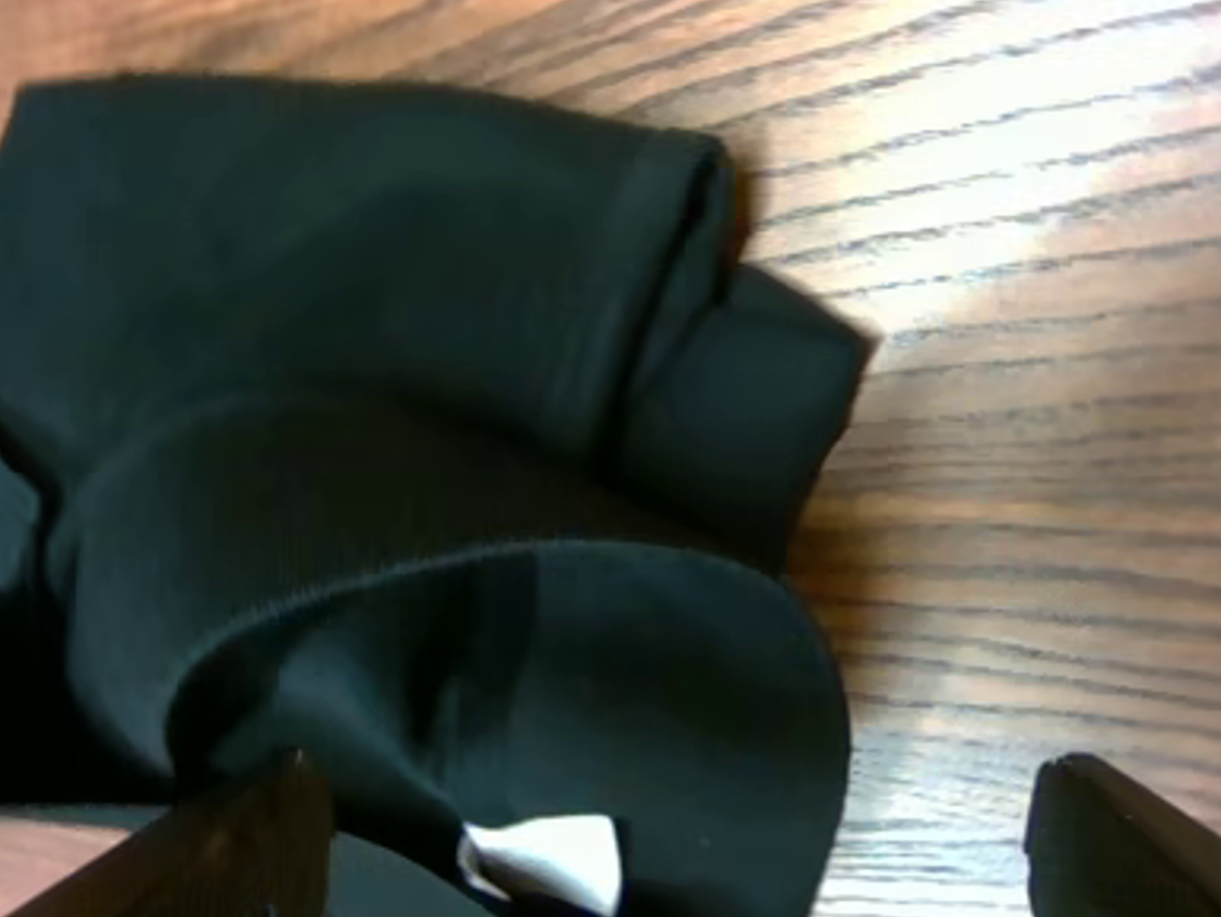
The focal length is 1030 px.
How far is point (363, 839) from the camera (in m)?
0.188
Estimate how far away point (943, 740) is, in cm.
21.8
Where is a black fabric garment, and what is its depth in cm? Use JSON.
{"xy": [385, 417], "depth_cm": 18.8}
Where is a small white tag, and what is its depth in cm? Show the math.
Location: (547, 858)
Opposite edges: (461, 867), (620, 867)
Size in pixels = 620 - 461 = 159 px
True size ≈ 3.0 cm
Distance from the camera = focal length × true size / size in pixels = 1030 × 3.0 / 159 = 19.4 cm
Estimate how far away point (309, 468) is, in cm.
16.9
